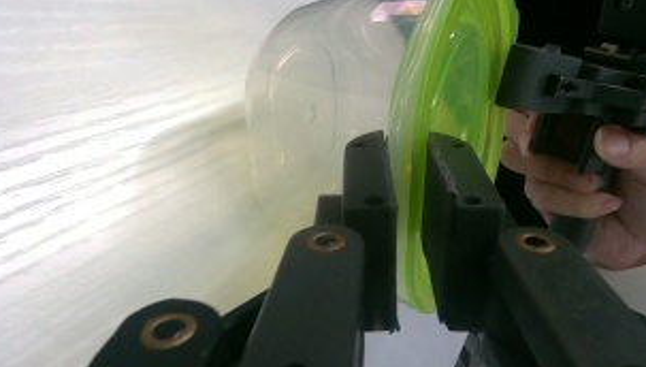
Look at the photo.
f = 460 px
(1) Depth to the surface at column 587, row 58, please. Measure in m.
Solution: 0.227 m
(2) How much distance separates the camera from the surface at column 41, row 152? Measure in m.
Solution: 0.311 m
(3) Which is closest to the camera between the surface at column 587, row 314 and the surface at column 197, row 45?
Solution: The surface at column 587, row 314
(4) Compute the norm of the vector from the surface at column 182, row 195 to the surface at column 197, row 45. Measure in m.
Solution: 0.161 m
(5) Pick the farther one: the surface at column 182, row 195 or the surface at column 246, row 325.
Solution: The surface at column 182, row 195
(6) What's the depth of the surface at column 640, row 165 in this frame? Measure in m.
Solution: 0.208 m
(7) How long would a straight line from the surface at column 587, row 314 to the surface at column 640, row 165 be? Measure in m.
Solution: 0.195 m
